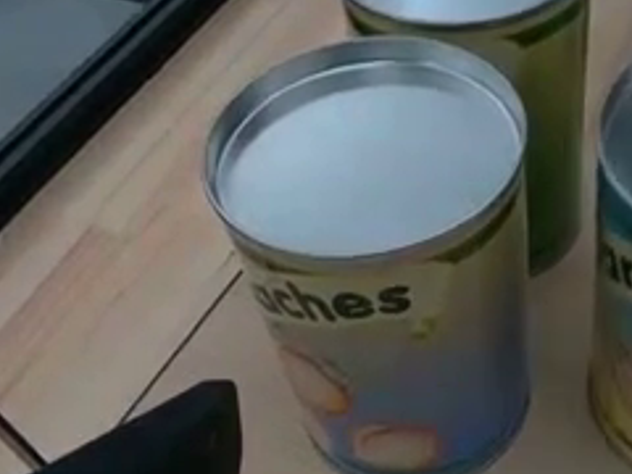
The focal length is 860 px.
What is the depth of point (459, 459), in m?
0.226
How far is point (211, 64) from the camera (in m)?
0.441
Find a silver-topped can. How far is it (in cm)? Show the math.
Position in the image: (364, 156)
Edge pixels: (242, 267), (521, 262)
Size in the image = √((521 - 242)² + (267 - 262)²) = 279 px
Physical size ≈ 5.8 cm
Depth = focal length · physical size / size in the image = 860 · 5.8 / 279 = 17.9 cm
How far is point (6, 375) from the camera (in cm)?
32.6
